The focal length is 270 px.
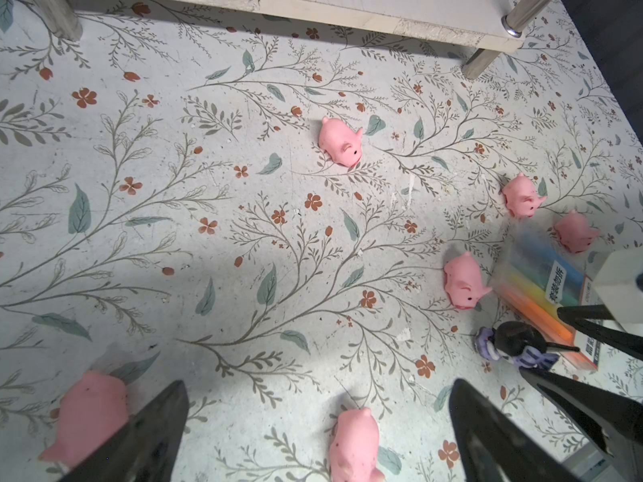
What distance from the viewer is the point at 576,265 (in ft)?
1.037

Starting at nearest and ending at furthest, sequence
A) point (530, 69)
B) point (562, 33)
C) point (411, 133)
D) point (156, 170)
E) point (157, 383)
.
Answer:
1. point (157, 383)
2. point (156, 170)
3. point (411, 133)
4. point (530, 69)
5. point (562, 33)

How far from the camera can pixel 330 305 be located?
0.228m

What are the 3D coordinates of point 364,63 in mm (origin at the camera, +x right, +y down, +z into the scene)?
(52, -199, 326)

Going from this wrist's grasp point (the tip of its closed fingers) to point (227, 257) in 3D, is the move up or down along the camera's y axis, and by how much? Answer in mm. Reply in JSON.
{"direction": "up", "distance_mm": 39}

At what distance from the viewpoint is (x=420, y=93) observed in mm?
342

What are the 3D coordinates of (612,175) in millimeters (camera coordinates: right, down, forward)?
(460, -97, 433)

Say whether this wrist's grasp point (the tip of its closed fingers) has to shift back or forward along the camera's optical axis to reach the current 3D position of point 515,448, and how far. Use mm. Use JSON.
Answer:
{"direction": "back", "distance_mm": 29}

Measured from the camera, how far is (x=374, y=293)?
0.800ft

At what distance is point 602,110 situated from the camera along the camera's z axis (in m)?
0.485

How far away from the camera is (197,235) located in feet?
0.687

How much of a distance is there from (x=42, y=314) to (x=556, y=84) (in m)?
0.707

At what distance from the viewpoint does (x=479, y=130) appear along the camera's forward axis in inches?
14.12

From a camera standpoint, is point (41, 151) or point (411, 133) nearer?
point (41, 151)

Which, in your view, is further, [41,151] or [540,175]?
[540,175]

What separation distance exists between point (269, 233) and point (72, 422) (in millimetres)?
156

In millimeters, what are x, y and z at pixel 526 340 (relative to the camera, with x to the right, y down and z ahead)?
(170, 77, 227)

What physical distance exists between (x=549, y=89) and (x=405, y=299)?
45.5cm

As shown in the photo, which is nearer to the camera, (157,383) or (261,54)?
(157,383)

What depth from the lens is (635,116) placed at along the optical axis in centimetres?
52.7

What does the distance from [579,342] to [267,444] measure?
12.60 inches

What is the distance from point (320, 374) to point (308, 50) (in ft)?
1.018

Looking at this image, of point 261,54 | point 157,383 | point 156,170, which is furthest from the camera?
point 261,54

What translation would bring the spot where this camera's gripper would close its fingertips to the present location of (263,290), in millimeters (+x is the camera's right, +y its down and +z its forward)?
(-44, -15, 120)

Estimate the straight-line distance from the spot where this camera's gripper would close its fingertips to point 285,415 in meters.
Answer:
0.122

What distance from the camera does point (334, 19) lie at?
247mm

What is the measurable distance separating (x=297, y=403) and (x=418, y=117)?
0.314 meters
